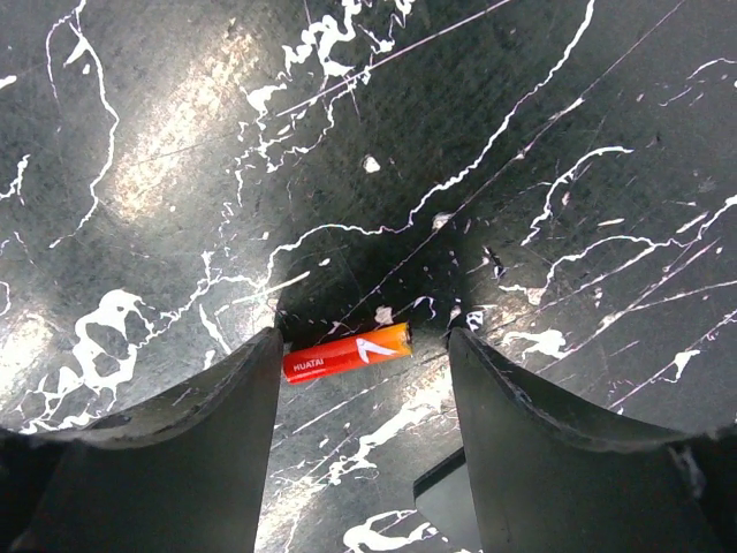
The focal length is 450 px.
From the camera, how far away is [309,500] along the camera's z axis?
17.9 centimetres

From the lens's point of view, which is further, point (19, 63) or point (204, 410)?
point (19, 63)

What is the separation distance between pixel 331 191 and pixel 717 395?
0.151 metres

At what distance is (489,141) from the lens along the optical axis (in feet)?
0.427

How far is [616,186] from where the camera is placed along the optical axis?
0.437 ft

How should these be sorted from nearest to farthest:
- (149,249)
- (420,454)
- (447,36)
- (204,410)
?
(204,410) → (447,36) → (149,249) → (420,454)

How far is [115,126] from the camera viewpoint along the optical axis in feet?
0.435

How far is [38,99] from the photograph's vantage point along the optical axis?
131 mm

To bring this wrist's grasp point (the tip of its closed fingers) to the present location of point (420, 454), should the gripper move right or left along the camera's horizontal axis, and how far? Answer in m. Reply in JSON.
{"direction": "right", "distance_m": 0.020}

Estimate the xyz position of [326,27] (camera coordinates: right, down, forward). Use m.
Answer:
(-0.013, -0.069, 0.122)

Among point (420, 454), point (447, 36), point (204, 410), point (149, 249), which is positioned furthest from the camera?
point (420, 454)

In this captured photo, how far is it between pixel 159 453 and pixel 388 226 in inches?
3.72

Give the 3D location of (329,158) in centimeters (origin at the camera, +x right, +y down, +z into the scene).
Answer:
(-1.3, -3.6, 13.3)

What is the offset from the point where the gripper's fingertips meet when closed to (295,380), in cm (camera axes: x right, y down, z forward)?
(-2.4, 1.4, 0.2)

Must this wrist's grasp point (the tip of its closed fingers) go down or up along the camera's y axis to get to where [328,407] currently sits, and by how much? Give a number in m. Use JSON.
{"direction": "down", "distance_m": 0.026}

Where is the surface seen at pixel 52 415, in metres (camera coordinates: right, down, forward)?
(-0.122, 0.051, 0.170)

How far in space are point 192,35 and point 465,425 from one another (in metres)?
0.131

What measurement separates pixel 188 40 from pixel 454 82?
0.246 feet

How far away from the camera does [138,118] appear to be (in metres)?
0.131

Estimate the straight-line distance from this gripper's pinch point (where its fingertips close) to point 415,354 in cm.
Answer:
1.8

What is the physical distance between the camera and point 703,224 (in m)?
0.136

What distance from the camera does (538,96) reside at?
4.95 inches

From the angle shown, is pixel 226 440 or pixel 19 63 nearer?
pixel 226 440

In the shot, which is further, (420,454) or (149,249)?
(420,454)

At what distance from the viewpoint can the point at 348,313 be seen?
0.151m

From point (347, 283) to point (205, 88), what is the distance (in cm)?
7.1

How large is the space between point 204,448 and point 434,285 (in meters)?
0.088
